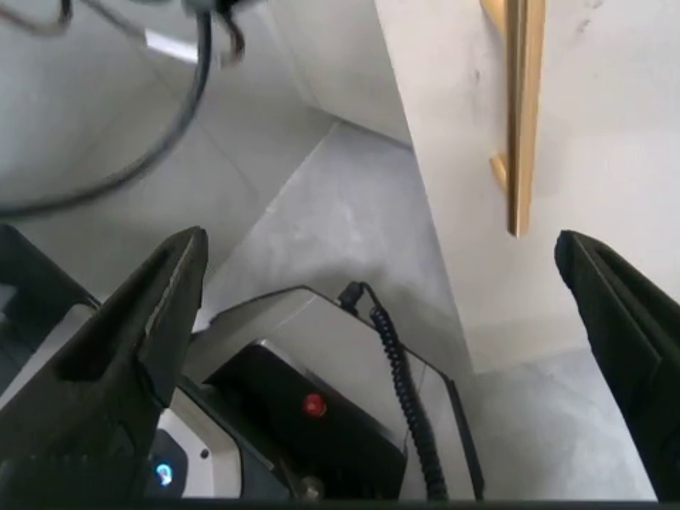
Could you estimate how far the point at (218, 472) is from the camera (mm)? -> around 399 millimeters
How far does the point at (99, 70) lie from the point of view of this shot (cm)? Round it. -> around 63 centimeters
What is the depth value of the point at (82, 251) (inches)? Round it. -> around 31 inches
